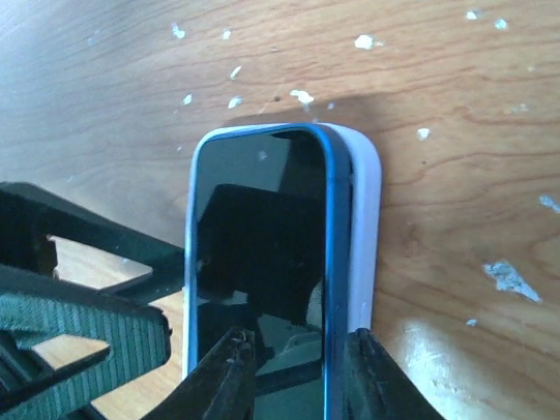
Prompt: distance the case wall at (365, 229) and the spot at (529, 318)
Measure in centimetres. Reply in plain English.
Response: My estimate is 4.3 cm.

Prompt: depth of the spot at (42, 53)
Measure in centimetres. Reply in plain English.
Response: The depth is 28.5 cm.

Prompt: How far away does the spot at (189, 315) sit from the point where this was shot (centimetres)? Reply in plain English.
Response: Estimated at 14.9 cm.

Prompt: Please report the distance between the lens and the case wall at (365, 229). Measure in centimetres. Reply in plain English.
Response: Looks like 10.7 cm.

Prompt: What's the distance to the spot at (144, 204) from the camera position (centimetres)? Reply in plain English.
Response: 20.0 cm.

